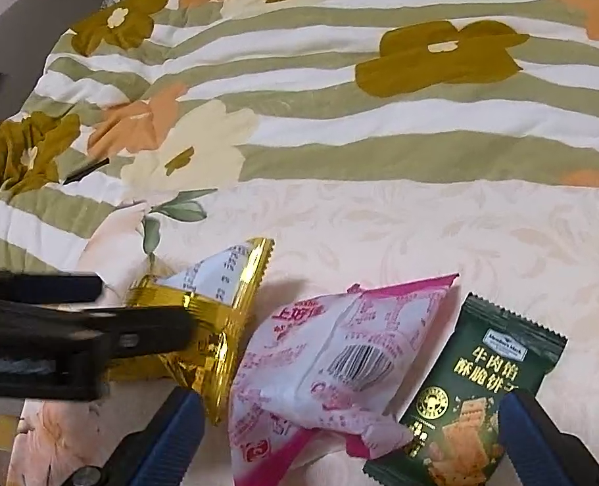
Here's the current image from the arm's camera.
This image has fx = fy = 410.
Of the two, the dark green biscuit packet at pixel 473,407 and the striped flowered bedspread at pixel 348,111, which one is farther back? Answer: striped flowered bedspread
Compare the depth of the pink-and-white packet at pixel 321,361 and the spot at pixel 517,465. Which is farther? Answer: pink-and-white packet at pixel 321,361
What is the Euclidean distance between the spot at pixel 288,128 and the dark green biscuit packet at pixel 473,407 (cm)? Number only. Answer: 50.9
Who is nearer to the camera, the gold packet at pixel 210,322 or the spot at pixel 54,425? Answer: gold packet at pixel 210,322
